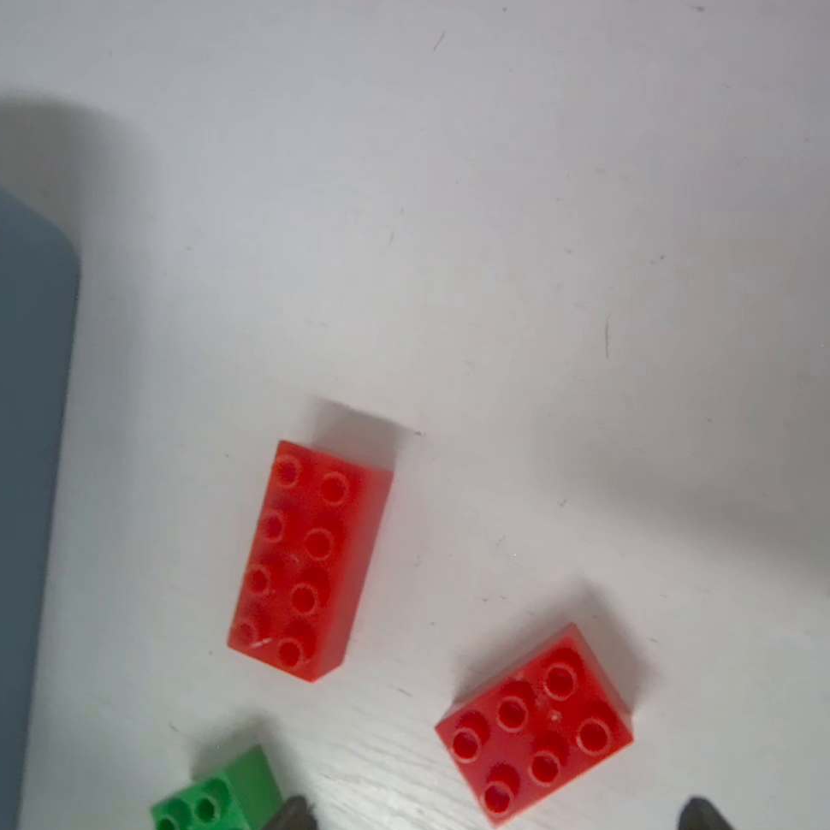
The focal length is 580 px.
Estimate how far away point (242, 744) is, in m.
0.199
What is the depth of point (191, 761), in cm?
20.2
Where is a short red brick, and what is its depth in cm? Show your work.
Pixel: (535, 725)
Edges: (460, 772), (607, 679)
Size in pixels = √((607 - 460)² + (772 - 679)²) = 174 px
True size ≈ 5.0 cm
Depth = focal length · true size / size in pixels = 580 · 5.0 / 174 = 16.7 cm
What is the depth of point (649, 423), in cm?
17.2
